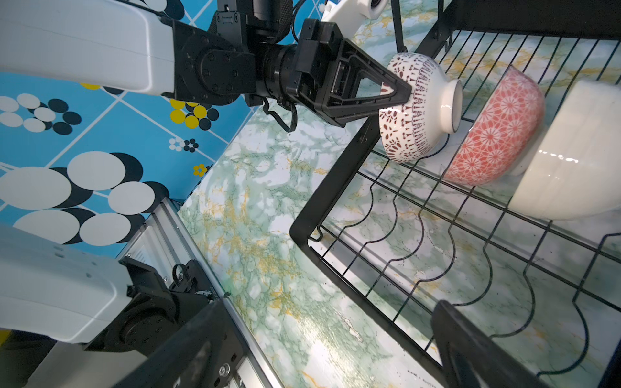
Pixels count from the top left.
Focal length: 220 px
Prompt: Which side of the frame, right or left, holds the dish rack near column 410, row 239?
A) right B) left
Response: A) right

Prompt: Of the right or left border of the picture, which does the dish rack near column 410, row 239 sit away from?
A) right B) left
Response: B) left

